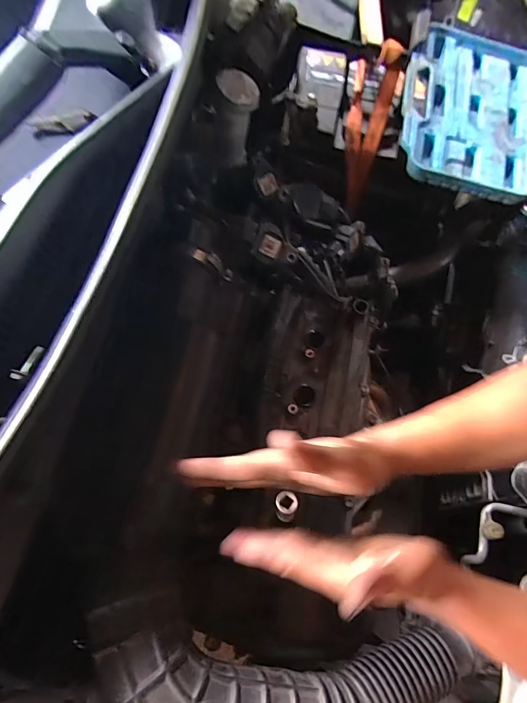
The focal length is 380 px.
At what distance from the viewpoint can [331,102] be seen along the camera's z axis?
0.672m

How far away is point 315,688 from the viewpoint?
26.9 cm

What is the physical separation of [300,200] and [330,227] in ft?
0.174

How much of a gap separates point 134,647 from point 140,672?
0.062 ft

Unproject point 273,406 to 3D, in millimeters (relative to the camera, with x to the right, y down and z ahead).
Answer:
(16, 75, 457)

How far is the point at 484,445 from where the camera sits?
300 mm

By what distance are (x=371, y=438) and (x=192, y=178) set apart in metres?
0.527

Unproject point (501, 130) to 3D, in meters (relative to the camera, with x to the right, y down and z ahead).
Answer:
(0.348, -0.301, 0.579)

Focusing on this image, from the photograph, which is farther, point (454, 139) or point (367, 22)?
point (367, 22)

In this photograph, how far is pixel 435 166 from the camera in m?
0.555

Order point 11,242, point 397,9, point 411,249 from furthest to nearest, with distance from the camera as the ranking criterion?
1. point 397,9
2. point 411,249
3. point 11,242

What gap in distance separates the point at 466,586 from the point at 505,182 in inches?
21.10

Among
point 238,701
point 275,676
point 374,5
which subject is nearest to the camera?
point 238,701

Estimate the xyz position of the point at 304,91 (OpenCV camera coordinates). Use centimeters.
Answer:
(7.4, -37.7, 66.8)

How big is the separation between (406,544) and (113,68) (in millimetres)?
509

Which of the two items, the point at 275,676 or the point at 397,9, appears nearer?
the point at 275,676

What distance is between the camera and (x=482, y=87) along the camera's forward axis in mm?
598

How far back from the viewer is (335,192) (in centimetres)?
72.9

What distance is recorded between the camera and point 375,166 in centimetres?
66.6

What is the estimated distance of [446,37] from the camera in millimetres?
631

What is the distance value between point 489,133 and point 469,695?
0.754m

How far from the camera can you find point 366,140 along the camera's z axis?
2.134ft

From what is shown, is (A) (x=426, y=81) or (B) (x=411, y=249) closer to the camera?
(A) (x=426, y=81)
